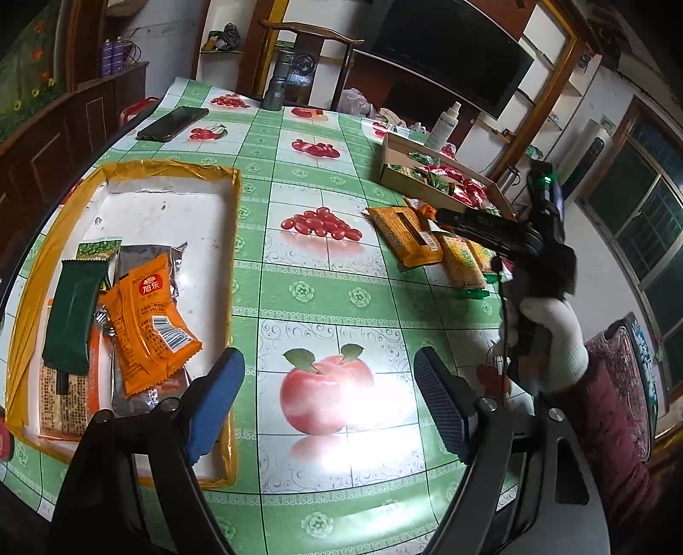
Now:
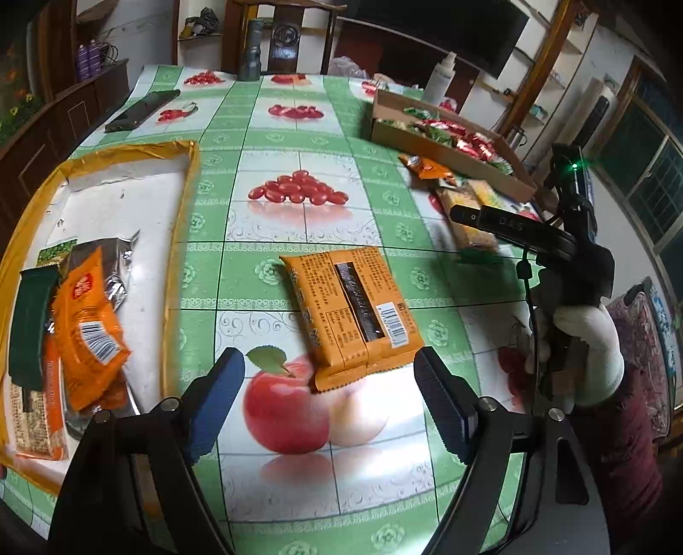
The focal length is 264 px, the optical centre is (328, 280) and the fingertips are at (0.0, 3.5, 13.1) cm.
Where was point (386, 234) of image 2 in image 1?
[390, 268]
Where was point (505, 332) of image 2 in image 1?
[483, 353]
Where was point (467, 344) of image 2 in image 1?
[451, 359]
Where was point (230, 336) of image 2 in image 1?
[270, 339]
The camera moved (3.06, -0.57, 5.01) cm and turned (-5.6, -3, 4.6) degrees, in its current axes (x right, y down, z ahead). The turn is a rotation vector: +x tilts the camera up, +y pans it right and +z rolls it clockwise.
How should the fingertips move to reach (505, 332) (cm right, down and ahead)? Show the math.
Match in image 1: (483, 353)
Lens distortion: too large to triangulate
Depth by eye ≈ 20.7 cm
Right of the camera ≈ 16.9 cm
Down from the camera ≈ 5.0 cm
From the fingertips = (right, down, depth) - fingertips = (16.9, 5.0, 20.7) - (0.0, 3.5, 13.1) = (16.9, 1.5, 7.6) cm
Between the fingers? no
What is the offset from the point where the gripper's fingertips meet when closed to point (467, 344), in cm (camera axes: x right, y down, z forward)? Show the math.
Match in image 1: (451, 359)
Lens distortion: too large to triangulate
Depth by eye ≈ 19.2 cm
Right of the camera ≈ 11.4 cm
Down from the camera ≈ 5.3 cm
From the fingertips = (right, down, depth) - fingertips = (11.4, 5.3, 19.2) - (0.0, 3.5, 13.1) = (11.4, 1.8, 6.1) cm
Between the fingers? no
